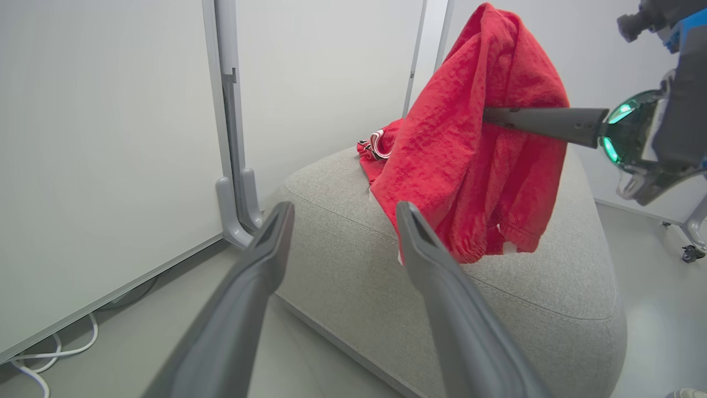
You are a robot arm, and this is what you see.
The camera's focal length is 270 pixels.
What distance is the point at 99,352 from the camera at? About 20.2 inches
How far off is the point at 376,285 from whoever took this picture? About 14.9 inches
Let me know the depth of the seat at 552,288. About 11.9 inches
Next, the distance between the point at 628,121 and the seat at 552,288. About 8.9 inches
Which of the point at 234,125 and the hanging garment at 475,144 is at the greater distance from the camera? The point at 234,125
Ranking the point at 76,181 and the point at 553,29 by distance from the camera, which comes out farther? The point at 553,29
Which has the lower depth value, the point at 628,121 or the point at 125,109? The point at 628,121
